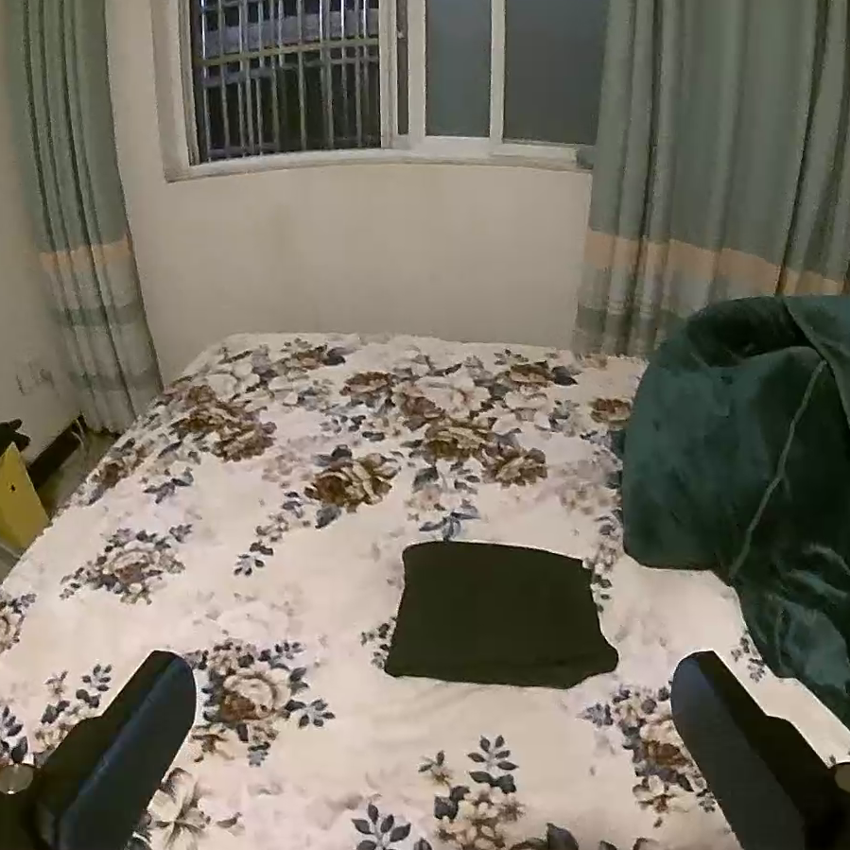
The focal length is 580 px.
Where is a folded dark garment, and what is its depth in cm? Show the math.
Position in the image: (500, 628)
Edges: (399, 607), (598, 622)
Apparent span = √((598 − 399)² + (622 − 607)²) = 200 px
True span ≈ 30.8 cm
Distance = focal length × true span ÷ apparent span = 580 × 30.8 ÷ 200 = 89.3 cm
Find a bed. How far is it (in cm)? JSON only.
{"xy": [257, 751], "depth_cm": 67.1}
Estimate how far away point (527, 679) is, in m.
0.774
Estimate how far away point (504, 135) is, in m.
1.516
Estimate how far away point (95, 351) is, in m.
1.903
